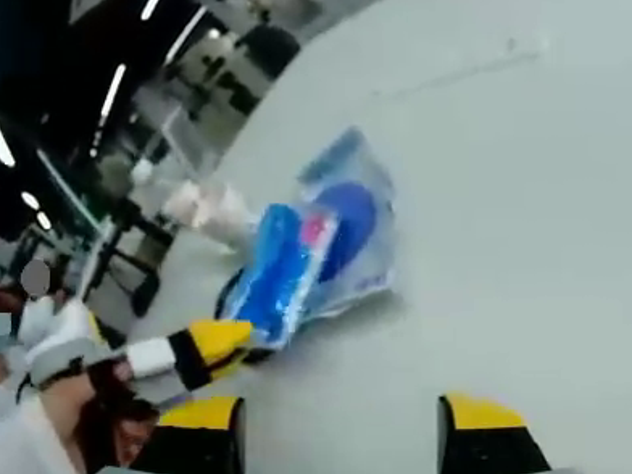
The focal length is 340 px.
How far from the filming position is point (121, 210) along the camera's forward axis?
2.399ft

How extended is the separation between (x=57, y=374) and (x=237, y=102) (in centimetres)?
446.9

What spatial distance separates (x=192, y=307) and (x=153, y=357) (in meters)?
0.279

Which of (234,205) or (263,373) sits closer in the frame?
(263,373)

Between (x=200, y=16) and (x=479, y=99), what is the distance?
15.680 ft

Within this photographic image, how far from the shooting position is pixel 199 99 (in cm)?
437.5

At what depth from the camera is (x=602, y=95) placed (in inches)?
7.01

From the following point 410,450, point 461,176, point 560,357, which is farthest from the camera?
point 461,176

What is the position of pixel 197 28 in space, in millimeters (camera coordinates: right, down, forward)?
(-1624, -2829, 3802)

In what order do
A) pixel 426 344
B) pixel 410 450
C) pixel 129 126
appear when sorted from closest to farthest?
pixel 410 450 → pixel 426 344 → pixel 129 126

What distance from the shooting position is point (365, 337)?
23.0 centimetres

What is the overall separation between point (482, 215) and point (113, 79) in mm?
5219

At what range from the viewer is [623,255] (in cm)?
12.8

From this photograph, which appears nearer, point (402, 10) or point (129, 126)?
point (402, 10)

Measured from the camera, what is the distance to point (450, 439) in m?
0.074

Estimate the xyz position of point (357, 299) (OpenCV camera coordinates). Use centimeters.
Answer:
(2.8, 4.2, 22.7)

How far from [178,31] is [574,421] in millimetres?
5071

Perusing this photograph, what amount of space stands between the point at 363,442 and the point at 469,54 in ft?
1.326

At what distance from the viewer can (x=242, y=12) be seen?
3174mm

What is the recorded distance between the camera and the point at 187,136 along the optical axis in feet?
4.910

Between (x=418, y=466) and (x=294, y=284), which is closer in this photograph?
(x=418, y=466)

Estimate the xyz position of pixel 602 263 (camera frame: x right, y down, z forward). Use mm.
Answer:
(154, 13, 136)

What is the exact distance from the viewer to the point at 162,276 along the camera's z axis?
65.9 cm
